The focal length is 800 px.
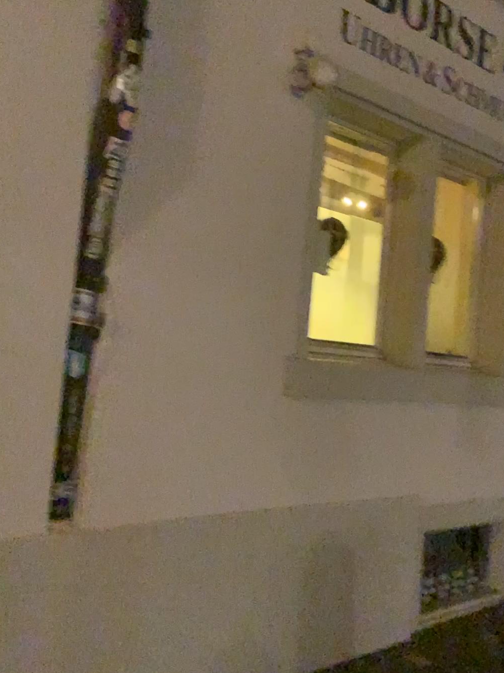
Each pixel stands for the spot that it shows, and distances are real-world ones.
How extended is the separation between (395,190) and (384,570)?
1.96 meters

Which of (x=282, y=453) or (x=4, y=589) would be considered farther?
(x=282, y=453)

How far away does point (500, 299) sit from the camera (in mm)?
4757

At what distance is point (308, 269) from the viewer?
3.60 metres

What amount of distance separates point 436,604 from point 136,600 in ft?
7.11

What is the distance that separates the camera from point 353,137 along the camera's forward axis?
417 cm

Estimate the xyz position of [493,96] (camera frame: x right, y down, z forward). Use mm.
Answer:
(1403, -1397, 4544)

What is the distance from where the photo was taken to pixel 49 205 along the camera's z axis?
8.77 feet

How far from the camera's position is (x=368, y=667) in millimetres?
3695

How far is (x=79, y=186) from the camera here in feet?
9.03

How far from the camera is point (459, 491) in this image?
4518 mm

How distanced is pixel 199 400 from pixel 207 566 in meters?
0.66

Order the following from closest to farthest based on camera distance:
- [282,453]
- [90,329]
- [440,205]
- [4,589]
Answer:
1. [4,589]
2. [90,329]
3. [282,453]
4. [440,205]

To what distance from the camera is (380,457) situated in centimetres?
397

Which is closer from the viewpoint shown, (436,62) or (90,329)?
(90,329)

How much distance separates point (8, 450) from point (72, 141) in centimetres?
104

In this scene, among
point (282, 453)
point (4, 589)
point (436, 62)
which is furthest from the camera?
point (436, 62)

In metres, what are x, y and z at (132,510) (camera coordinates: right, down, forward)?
(-0.44, 0.63, 2.98)

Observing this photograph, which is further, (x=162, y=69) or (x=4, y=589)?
(x=162, y=69)

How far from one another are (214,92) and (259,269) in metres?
0.74

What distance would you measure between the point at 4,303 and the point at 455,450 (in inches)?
110

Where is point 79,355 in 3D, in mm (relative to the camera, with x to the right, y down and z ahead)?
(-590, 65, 2787)

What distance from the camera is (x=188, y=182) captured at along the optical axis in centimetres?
306
